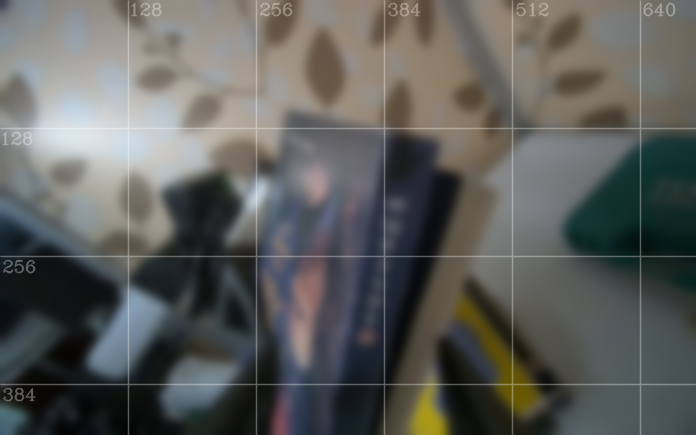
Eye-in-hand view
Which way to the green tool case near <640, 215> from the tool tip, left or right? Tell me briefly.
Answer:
Should be right.
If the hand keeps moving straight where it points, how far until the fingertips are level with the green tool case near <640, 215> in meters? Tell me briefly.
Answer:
0.207 m forward.
